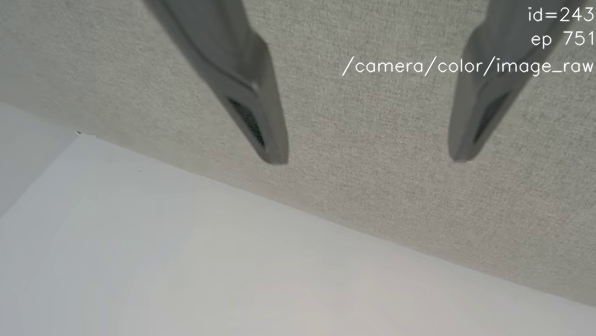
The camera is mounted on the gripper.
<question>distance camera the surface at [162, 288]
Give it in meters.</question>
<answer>0.599</answer>
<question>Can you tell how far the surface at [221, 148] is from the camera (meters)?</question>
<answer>0.390</answer>
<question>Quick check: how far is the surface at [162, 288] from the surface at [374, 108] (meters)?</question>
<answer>0.459</answer>
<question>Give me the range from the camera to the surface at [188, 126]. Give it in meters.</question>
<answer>0.384</answer>
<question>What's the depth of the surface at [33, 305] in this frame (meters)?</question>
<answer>0.612</answer>
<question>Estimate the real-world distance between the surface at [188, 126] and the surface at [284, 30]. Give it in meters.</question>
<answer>0.160</answer>
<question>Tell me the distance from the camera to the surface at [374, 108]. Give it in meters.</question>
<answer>0.272</answer>
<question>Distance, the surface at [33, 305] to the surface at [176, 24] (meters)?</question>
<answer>0.686</answer>
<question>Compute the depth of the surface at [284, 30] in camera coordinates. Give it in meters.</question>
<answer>0.259</answer>
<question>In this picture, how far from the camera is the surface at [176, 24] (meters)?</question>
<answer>0.069</answer>
